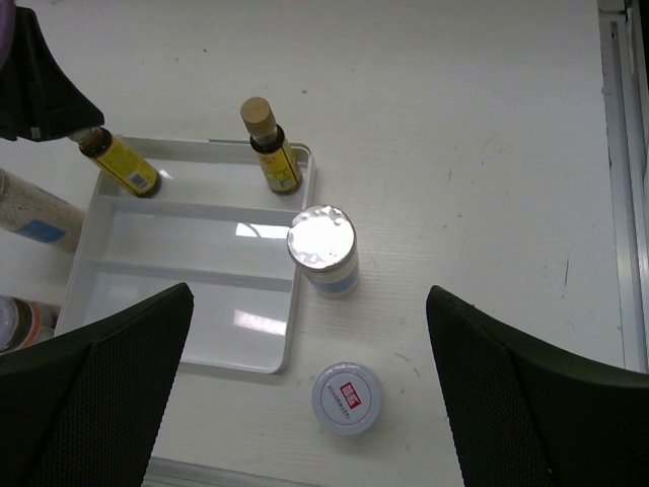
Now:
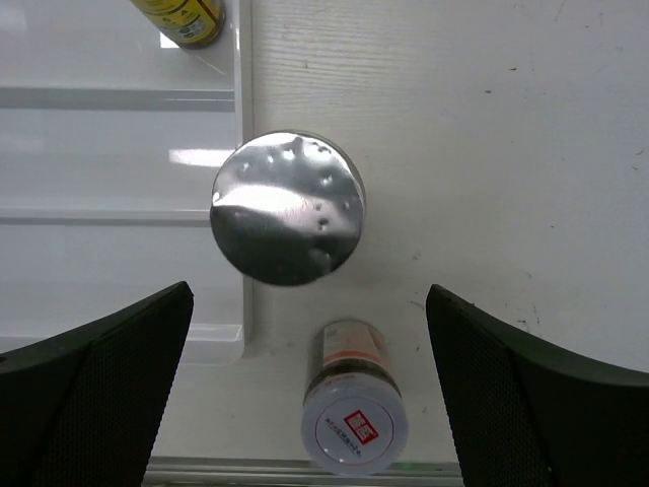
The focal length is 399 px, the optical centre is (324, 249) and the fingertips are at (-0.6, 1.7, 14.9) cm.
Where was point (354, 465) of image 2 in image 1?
[345, 424]
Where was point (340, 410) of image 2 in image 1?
[338, 381]
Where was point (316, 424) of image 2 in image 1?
[322, 391]
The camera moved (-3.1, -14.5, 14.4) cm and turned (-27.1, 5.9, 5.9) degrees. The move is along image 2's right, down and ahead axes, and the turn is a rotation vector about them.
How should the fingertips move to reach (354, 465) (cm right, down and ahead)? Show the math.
In image 1: (345, 424)
Lens distortion: small
Corrected for the turn = (345, 424) rotated by (27.1, -5.9, -5.9) degrees = (310, 225)
Shift in y = 225 − 465 = -240 px
Pixels from centre = 225 − 249 = -24 px
Depth = (focal length × move down − pixels from centre × move ahead) ÷ shift = (399 × (-14.5) − (-24) × 14.4) ÷ (-240) = (-5785.5 − (-345.6)) ÷ (-240) = -5439.9 ÷ (-240) = 22.7 cm
Right of the camera = (x − centre x) × depth ÷ focal length = (354 − 324) × 22.7 ÷ 399 = 1.7 cm
Down from the camera = (y − centre y) × depth ÷ focal length = (465 − 249) × 22.7 ÷ 399 = 12.3 cm
From the fingertips = (right, down, depth) − fingertips = (1.7, 12.3, 22.7) − (-0.6, 1.7, 14.9) = (2.3, 10.6, 7.8) cm
Between the fingers? no
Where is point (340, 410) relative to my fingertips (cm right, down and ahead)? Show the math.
In image 1: (338, 381)
Lens distortion: small
Corrected for the turn = (338, 381) rotated by (27.1, -5.9, -5.9) degrees = (300, 188)
Shift in y = 188 − 410 = -222 px
Pixels from centre = 188 − 249 = -61 px
Depth = (focal length × move down − pixels from centre × move ahead) ÷ shift = (399 × (-14.5) − (-61) × 14.4) ÷ (-222) = (-5785.5 − (-878.4)) ÷ (-222) = -4907.1 ÷ (-222) = 22.1 cm
Right of the camera = (x − centre x) × depth ÷ focal length = (340 − 324) × 22.1 ÷ 399 = 0.9 cm
Down from the camera = (y − centre y) × depth ÷ focal length = (410 − 249) × 22.1 ÷ 399 = 8.9 cm
From the fingertips = (right, down, depth) − fingertips = (0.9, 8.9, 22.1) − (-0.6, 1.7, 14.9) = (1.5, 7.2, 7.2) cm
Between the fingers? no
